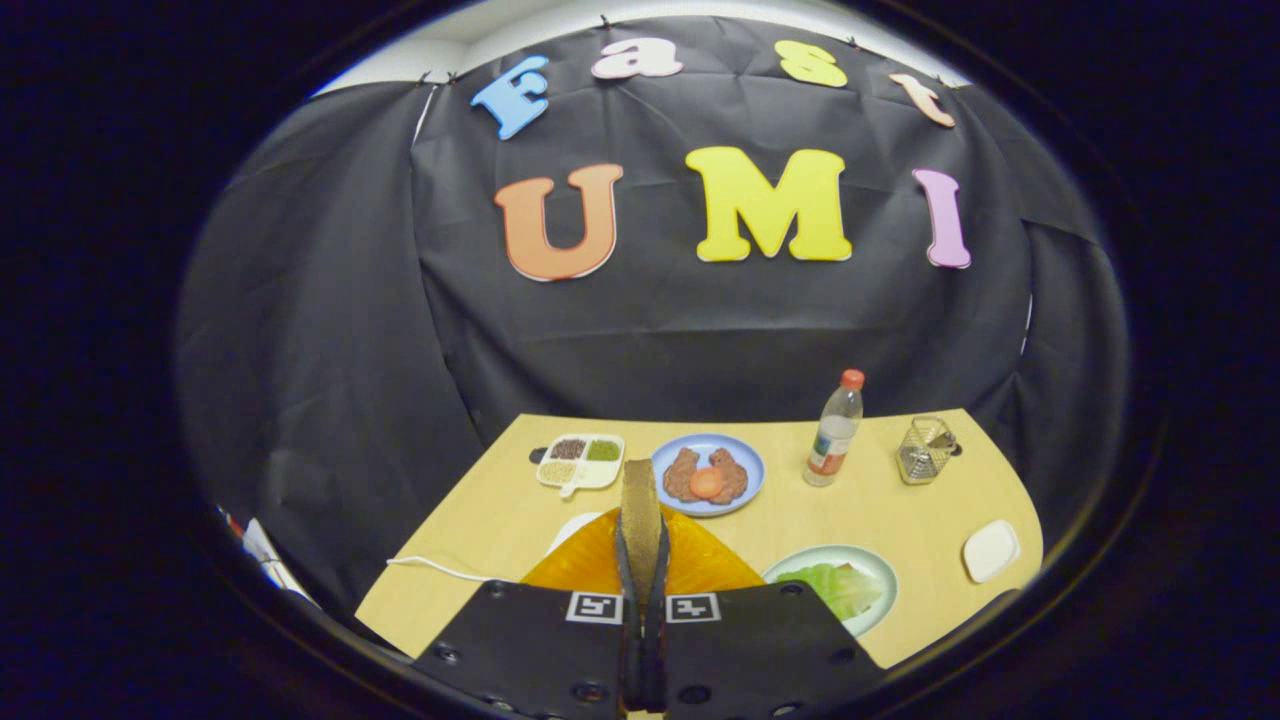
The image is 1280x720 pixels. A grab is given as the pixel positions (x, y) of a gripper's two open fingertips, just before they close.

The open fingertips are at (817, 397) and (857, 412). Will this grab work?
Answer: No

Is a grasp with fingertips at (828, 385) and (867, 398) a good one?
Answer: Yes

